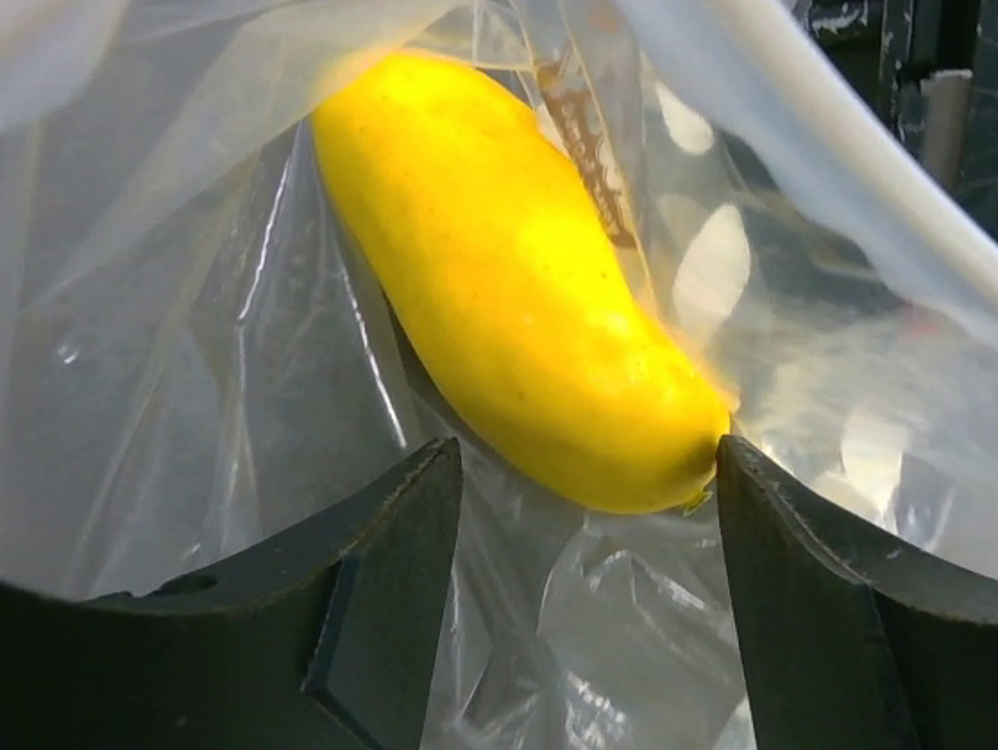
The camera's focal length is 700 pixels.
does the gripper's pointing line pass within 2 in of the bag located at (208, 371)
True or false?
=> false
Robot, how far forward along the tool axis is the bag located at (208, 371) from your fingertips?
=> about 1.7 cm
